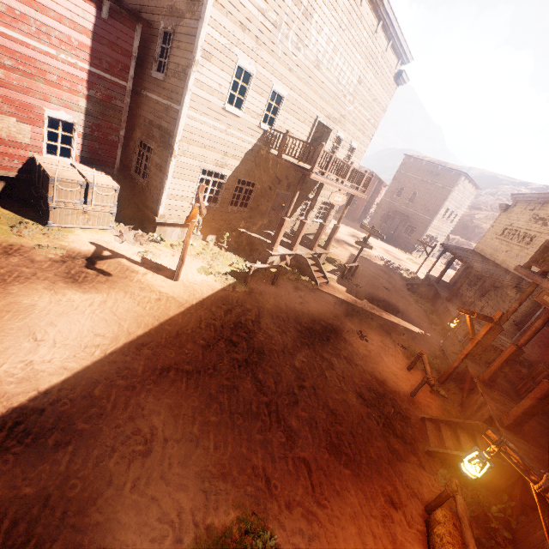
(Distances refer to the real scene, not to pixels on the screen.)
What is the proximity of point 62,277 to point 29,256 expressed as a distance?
1217mm

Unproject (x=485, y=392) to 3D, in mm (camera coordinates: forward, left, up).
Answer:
(8875, -6809, -3813)

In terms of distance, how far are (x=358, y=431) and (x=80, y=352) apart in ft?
21.6

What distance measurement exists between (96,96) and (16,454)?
11093mm

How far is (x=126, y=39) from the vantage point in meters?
9.60

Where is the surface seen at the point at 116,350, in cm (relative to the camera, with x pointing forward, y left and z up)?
(606, 350, -168)

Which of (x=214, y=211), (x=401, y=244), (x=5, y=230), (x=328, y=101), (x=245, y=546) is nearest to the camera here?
(x=245, y=546)

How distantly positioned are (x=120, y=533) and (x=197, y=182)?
10557 mm

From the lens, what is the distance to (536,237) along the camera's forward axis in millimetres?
15438

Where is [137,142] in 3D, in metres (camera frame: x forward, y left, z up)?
(11.40, 5.68, 5.47)

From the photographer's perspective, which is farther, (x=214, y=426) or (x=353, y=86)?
(x=353, y=86)

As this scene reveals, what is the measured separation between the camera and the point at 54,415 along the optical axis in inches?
178

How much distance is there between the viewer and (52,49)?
8531mm

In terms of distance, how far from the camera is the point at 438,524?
5023mm

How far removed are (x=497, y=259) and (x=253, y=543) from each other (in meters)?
21.2

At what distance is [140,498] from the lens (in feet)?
13.2

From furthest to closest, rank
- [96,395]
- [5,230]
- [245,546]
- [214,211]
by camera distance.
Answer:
[214,211]
[5,230]
[96,395]
[245,546]

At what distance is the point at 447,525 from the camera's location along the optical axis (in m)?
4.96

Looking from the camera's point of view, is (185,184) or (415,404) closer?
(415,404)

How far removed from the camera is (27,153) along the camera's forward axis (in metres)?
9.40

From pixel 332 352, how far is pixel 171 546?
6.57 meters

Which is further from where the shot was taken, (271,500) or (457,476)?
(457,476)

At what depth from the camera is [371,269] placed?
2136cm
